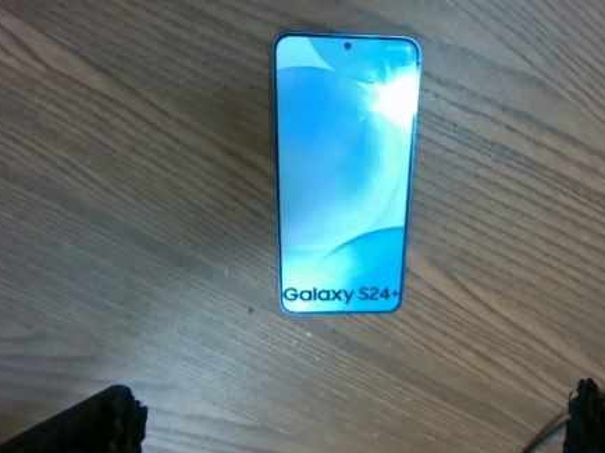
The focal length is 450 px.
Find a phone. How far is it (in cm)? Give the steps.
Position in the image: (347, 75)
Endpoints: (346, 34), (346, 311)
Apparent size = 311 - 34 = 277 px
Physical size ≈ 15.7 cm
Distance = focal length * physical size / apparent size = 450 * 15.7 / 277 = 25.5 cm
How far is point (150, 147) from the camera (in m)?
0.245
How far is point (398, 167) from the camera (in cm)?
25.2
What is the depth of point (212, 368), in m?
0.298
